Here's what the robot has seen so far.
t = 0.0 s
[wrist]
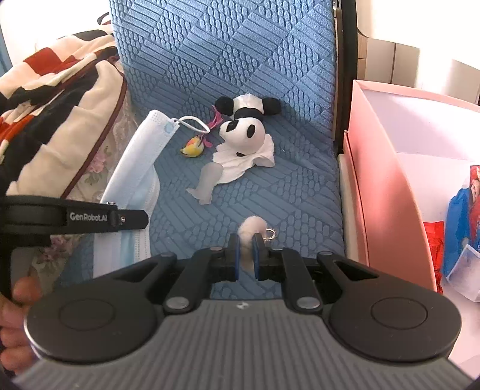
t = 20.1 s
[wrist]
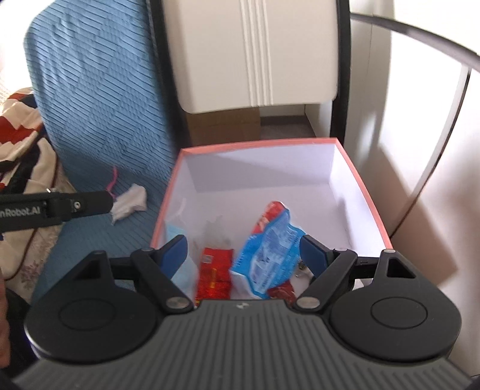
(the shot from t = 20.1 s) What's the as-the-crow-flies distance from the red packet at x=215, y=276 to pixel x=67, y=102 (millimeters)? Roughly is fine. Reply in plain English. Straight line: 482mm.
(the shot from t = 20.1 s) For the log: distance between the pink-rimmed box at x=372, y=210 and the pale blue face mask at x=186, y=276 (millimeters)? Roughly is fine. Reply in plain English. 290mm
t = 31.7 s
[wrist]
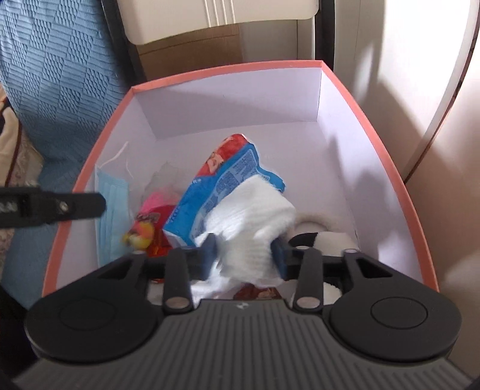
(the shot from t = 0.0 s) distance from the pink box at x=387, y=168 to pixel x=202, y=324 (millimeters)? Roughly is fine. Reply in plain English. Looks like 173mm.
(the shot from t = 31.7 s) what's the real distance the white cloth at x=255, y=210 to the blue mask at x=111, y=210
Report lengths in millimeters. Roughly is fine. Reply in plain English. About 190mm, straight-line.
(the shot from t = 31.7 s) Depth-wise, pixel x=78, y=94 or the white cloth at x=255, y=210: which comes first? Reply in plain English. The white cloth at x=255, y=210.
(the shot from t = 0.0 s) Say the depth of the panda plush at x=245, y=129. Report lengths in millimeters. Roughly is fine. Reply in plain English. Depth: 290mm.
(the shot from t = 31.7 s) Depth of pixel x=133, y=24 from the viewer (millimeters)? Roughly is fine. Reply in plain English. Maybe 242mm.
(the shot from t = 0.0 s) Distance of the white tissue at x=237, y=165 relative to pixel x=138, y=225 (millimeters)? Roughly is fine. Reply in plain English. Approximately 176mm.
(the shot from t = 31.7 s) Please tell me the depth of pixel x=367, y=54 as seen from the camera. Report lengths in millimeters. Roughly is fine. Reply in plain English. Maybe 364mm.
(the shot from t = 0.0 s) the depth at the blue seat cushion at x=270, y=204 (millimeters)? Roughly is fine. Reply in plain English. Looks like 280mm.
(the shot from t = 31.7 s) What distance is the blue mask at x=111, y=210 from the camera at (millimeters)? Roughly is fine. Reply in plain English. Somewhere near 228mm.
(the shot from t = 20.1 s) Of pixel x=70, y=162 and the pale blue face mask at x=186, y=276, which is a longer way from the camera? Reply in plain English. That's pixel x=70, y=162.
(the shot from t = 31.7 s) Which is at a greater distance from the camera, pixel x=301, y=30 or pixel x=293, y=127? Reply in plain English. Pixel x=301, y=30 is deeper.
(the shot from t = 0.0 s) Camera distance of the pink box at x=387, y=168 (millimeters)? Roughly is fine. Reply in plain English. Somewhere near 154mm.
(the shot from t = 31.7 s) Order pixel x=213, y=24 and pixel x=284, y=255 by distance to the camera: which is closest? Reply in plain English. Pixel x=284, y=255, by the look of it.
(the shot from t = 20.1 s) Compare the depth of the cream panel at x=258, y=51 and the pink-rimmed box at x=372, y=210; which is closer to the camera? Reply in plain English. The closer one is the pink-rimmed box.
